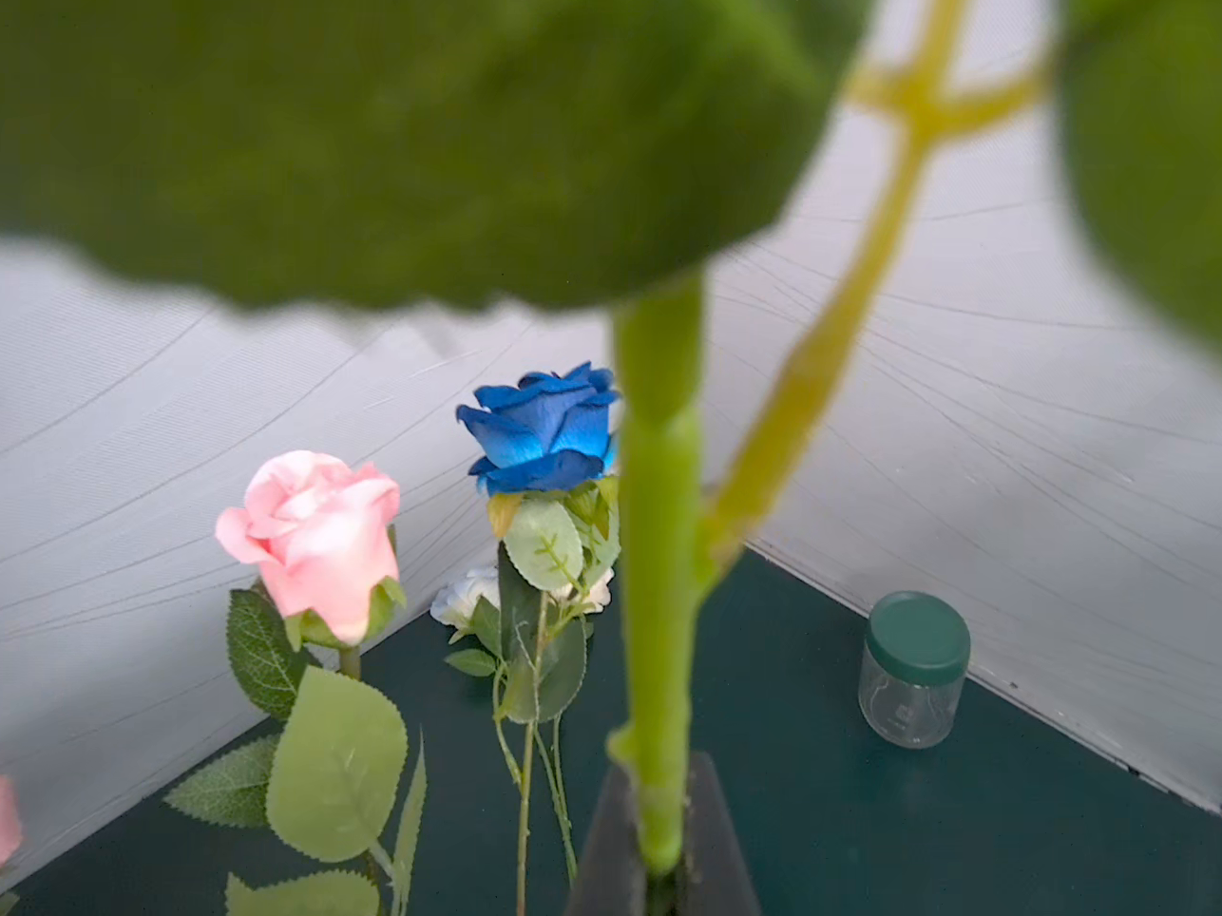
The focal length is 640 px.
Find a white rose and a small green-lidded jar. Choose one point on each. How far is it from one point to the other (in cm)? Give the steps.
White rose: pixel (459, 613), depth ≈ 72.2 cm
Small green-lidded jar: pixel (915, 648), depth ≈ 54.7 cm
Gap in the image plane ≈ 44.4 cm
Depth gap = 72.2 - 54.7 = 17.5 cm
Straight-line distance = √(gap in the image plane² + depth gap²) = √(44.4² + 17.5²) = 47.7 cm
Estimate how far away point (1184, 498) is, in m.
0.487
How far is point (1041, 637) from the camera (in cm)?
62.1
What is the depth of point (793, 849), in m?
0.529
